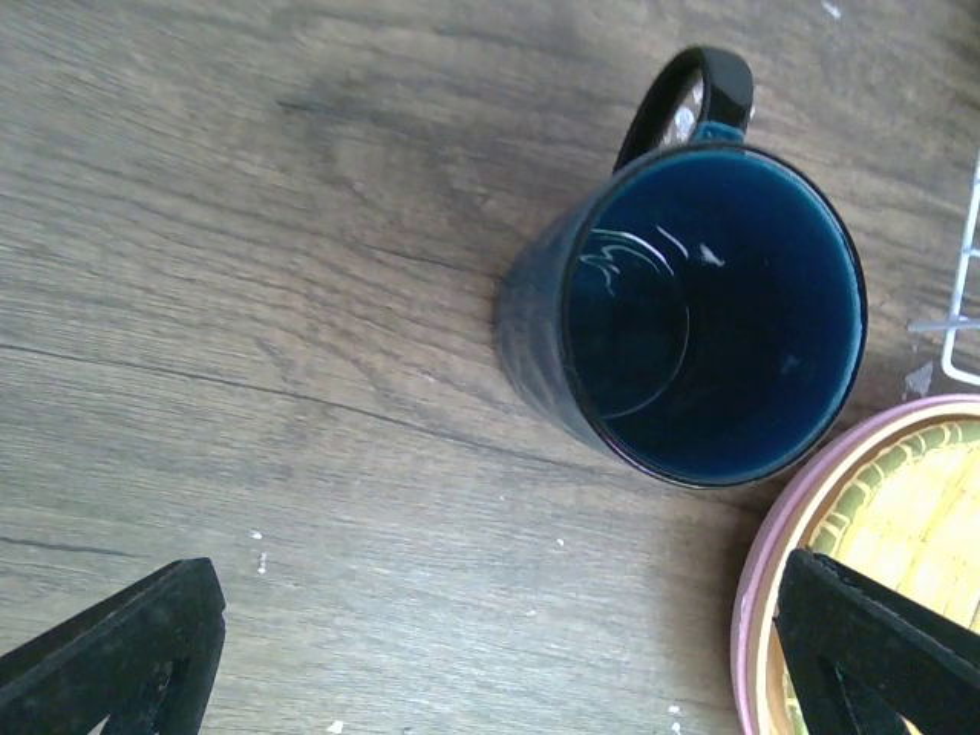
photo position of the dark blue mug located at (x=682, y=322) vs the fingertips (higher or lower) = Higher.
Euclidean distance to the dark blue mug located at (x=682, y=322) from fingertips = 6.5 inches.
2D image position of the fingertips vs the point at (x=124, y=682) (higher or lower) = Higher.
